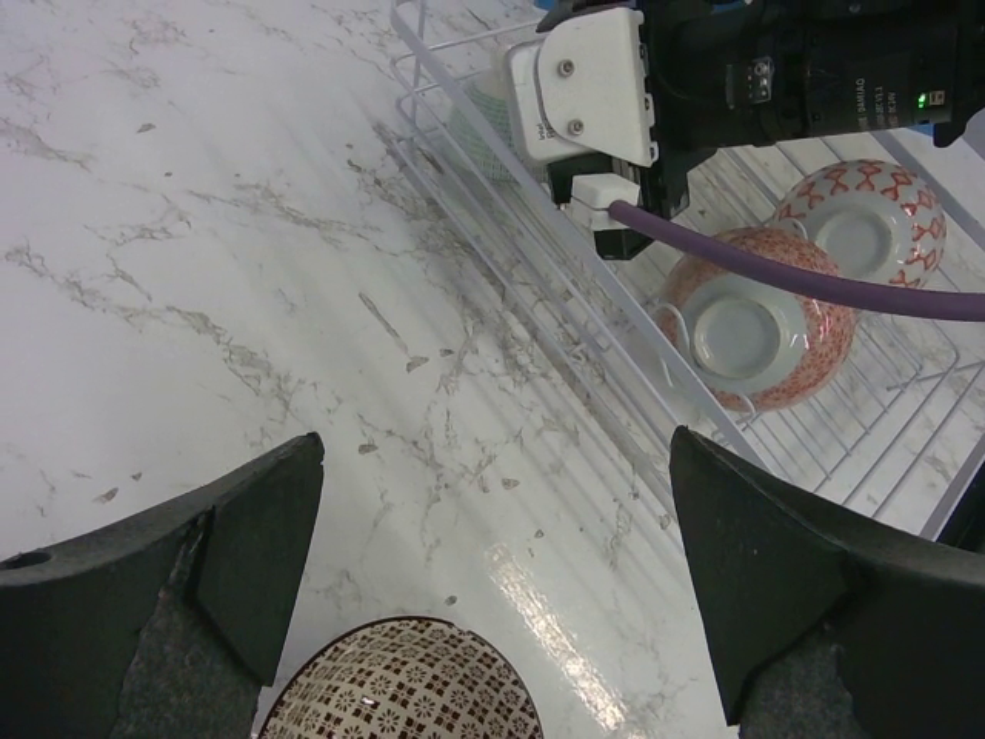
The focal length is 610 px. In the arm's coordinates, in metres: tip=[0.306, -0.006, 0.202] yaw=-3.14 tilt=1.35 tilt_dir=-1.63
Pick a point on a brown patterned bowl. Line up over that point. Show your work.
Brown patterned bowl: at (402, 678)
Where the gripper would land: (400, 565)
Error right in the image ≈ 0.003 m
Error up in the image ≈ -0.053 m
Image right, in the arm's axes = (cos(yaw), sin(yaw)) = (cos(-3.14), sin(-3.14)) = (-1.000, -0.002)
Image up, in the arm's axes = (-sin(yaw), cos(yaw)) = (0.002, -1.000)
Move = error right * image right + error up * image up = 0.003 * (-1.000, -0.002) + (-0.053) * (0.002, -1.000) = (-0.003, 0.053) m
New position = tip + move = (0.306, -0.006) + (-0.003, 0.053) = (0.303, 0.047) m
Length of the move = sqrt((-0.003)^2 + 0.053^2) = 0.053 m
Lined up before the move (within 0.02 m)? 0.053 >= 0.02, so no
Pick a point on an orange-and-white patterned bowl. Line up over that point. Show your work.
Orange-and-white patterned bowl: at (867, 211)
Where the gripper would land: (400, 565)
Error right in the image ≈ 0.283 m
Error up in the image ≈ 0.224 m
Image right, in the arm's axes = (cos(yaw), sin(yaw)) = (cos(-3.14), sin(-3.14)) = (-1.000, -0.002)
Image up, in the arm's axes = (-sin(yaw), cos(yaw)) = (0.002, -1.000)
Move = error right * image right + error up * image up = 0.283 * (-1.000, -0.002) + 0.224 * (0.002, -1.000) = (-0.283, -0.225) m
New position = tip + move = (0.306, -0.006) + (-0.283, -0.225) = (0.023, -0.231) m
Length of the move = sqrt((-0.283)^2 + (-0.225)^2) = 0.362 m
Lined up before the move (within 0.02 m)? 0.362 >= 0.02, so no
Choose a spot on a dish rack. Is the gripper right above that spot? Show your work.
Dish rack: at (884, 442)
Where the gripper would land: (400, 565)
Error right in the image ≈ 0.373 m
Error up in the image ≈ 0.108 m
Image right, in the arm's axes = (cos(yaw), sin(yaw)) = (cos(-3.14), sin(-3.14)) = (-1.000, -0.002)
Image up, in the arm's axes = (-sin(yaw), cos(yaw)) = (0.002, -1.000)
Move = error right * image right + error up * image up = 0.373 * (-1.000, -0.002) + 0.108 * (0.002, -1.000) = (-0.373, -0.109) m
New position = tip + move = (0.306, -0.006) + (-0.373, -0.109) = (-0.067, -0.115) m
Length of the move = sqrt((-0.373)^2 + (-0.109)^2) = 0.389 m
Lined up (within 0.02 m)? 0.389 >= 0.02, so no
